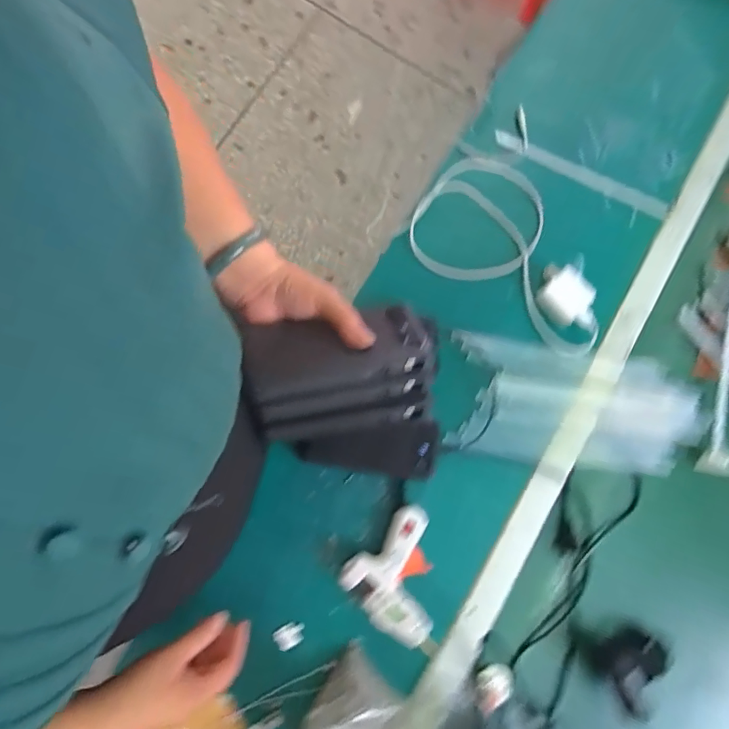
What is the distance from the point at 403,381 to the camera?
1.279ft

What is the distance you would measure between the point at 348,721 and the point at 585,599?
306 mm

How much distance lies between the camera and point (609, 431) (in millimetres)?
571

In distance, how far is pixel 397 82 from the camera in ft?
4.718

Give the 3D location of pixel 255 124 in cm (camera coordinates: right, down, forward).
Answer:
(-32.4, -71.6, 138.5)

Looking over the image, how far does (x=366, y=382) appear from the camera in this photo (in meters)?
0.380

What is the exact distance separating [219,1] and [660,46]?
1302 millimetres

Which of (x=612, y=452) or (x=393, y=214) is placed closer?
(x=612, y=452)

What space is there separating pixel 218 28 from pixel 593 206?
1.325 meters

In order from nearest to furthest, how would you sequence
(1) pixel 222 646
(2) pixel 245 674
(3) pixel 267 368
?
(3) pixel 267 368
(1) pixel 222 646
(2) pixel 245 674

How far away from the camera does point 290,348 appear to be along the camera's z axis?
0.378 meters

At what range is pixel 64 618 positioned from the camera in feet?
0.592

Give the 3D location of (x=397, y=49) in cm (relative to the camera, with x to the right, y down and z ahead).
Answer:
(10.2, -97.9, 144.4)

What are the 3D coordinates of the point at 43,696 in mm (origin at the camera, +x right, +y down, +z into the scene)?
(-126, 130, 183)

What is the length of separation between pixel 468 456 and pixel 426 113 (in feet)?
4.036

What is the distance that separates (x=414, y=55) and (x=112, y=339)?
5.299 ft

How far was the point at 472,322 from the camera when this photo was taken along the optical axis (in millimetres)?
595

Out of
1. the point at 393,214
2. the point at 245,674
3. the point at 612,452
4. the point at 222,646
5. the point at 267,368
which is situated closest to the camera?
the point at 267,368

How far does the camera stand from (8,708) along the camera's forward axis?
0.173 meters

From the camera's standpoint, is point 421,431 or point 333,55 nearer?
point 421,431

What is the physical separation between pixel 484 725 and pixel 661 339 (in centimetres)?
50.2

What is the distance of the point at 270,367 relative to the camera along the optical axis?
0.366 meters

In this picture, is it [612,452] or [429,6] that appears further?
[429,6]
